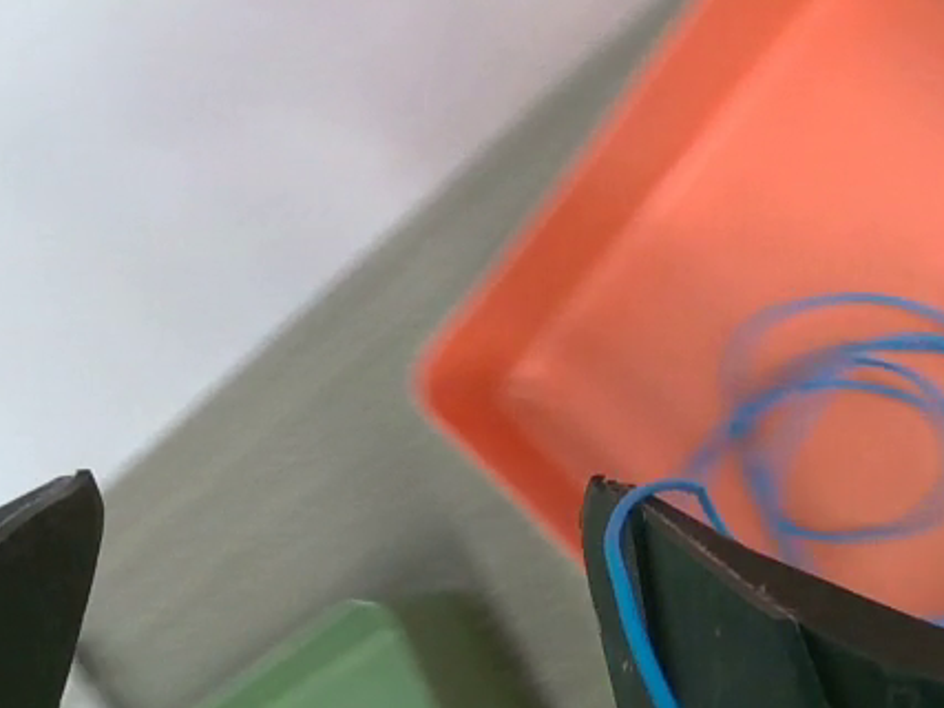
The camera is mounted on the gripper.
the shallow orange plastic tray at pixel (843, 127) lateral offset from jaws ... right 15.4 cm
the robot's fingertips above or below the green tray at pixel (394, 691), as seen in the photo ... above
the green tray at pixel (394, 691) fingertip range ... 21.6 cm
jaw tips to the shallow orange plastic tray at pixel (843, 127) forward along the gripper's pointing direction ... 15.5 cm
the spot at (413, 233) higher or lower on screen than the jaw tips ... higher
